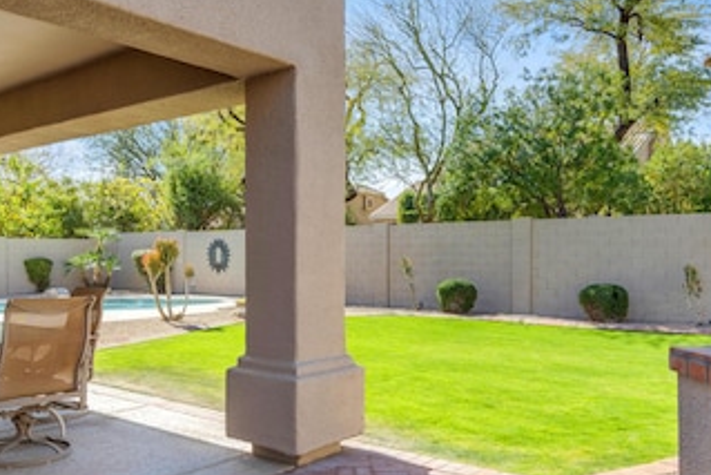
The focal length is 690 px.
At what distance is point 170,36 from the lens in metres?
4.04

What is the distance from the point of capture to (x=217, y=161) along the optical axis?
29605mm

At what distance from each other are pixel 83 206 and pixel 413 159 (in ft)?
47.0

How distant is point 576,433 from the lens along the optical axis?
18.6 ft

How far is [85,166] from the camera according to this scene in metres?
35.8

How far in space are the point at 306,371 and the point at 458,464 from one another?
129 cm

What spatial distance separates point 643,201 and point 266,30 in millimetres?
13858

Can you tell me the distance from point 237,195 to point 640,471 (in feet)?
80.9

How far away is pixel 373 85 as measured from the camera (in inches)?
946

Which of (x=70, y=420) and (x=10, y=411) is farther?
(x=70, y=420)

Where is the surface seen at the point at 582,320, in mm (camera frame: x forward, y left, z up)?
(14040, -4719, -1716)

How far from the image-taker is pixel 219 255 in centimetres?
2255

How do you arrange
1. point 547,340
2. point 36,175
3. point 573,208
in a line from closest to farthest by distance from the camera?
point 547,340, point 573,208, point 36,175

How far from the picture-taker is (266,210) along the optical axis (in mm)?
4956

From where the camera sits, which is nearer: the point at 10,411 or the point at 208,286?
the point at 10,411

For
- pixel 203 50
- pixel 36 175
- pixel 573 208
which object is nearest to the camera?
pixel 203 50

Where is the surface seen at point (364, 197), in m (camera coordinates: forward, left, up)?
(35.50, -0.50, 2.02)

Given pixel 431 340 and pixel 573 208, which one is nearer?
pixel 431 340

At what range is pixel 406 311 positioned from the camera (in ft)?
55.3

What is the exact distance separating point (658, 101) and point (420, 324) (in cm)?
967

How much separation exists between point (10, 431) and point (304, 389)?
3.07 metres

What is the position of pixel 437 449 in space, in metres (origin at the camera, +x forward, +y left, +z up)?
(5.32, -0.65, -1.67)

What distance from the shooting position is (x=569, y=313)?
14.5 m
